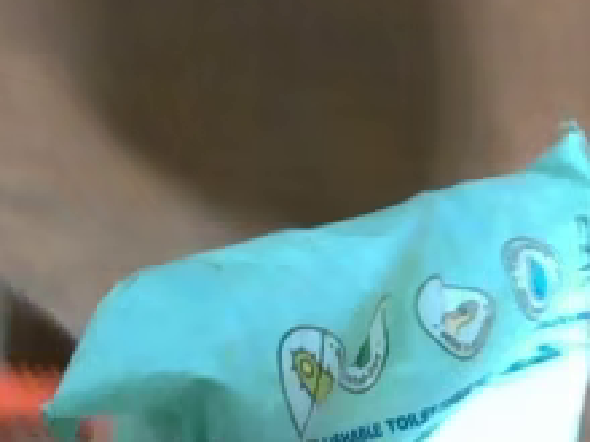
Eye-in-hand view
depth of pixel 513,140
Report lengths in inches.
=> 8.9in.
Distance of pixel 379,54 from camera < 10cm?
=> No.
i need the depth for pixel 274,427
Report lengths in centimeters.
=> 8.7cm.
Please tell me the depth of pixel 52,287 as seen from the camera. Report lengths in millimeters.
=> 208mm.
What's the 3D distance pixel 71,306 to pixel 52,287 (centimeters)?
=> 0.6cm.
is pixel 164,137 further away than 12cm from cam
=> Yes.
